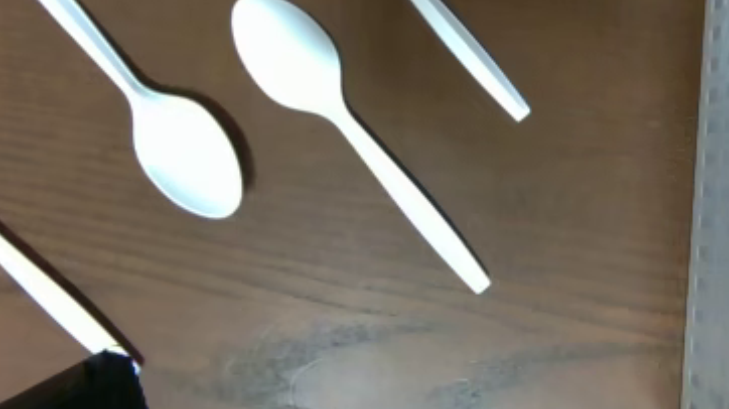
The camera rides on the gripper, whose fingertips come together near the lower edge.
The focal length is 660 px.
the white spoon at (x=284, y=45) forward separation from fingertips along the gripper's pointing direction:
8.3 inches
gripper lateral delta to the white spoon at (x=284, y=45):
left by 2.7 inches
